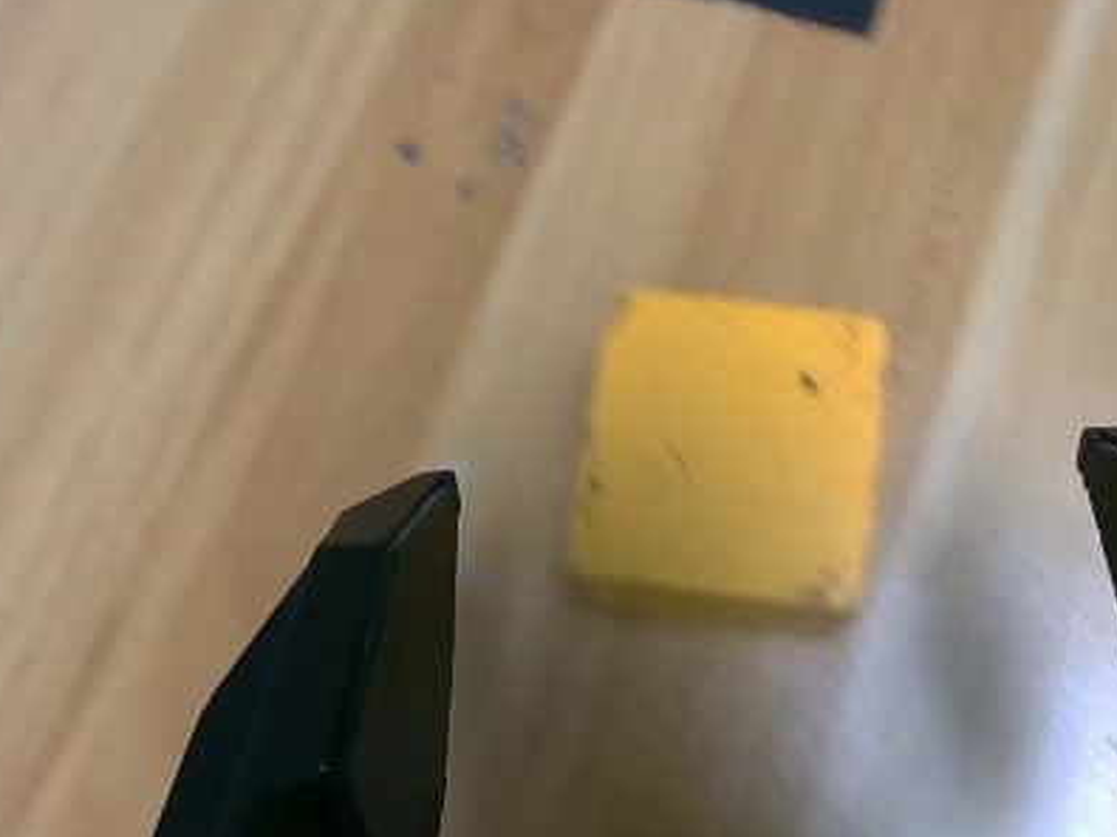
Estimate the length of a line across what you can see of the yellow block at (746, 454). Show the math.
Actual size ≈ 4.6 cm
Edges: (584, 440), (880, 467)
Size in the image = √((880 - 584)² + (467 - 440)²) = 297 px
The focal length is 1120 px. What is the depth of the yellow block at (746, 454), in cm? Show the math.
Distance = focal length · actual size / size in the image = 1120 · 4.6 / 297 = 17.3 cm
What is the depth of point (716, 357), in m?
0.176
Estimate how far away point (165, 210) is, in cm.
21.8
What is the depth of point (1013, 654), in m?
0.176
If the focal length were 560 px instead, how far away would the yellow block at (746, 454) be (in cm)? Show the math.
Distance = focal length · actual size / size in the image = 560 · 4.6 / 297 = 8.7 cm
